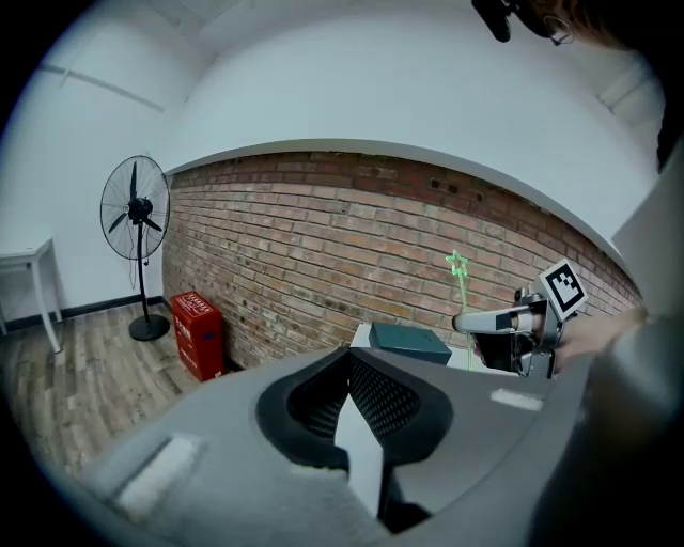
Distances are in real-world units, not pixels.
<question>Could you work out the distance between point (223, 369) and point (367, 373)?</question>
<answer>Best guess: 1.324 m.</answer>
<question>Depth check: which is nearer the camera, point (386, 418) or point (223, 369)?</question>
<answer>It's point (386, 418).</answer>
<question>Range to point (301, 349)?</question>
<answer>That's 0.765 m.</answer>
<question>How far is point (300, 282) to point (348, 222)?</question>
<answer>0.343 m</answer>
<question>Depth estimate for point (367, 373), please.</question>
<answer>Point (367, 373) sits about 0.081 m away.</answer>
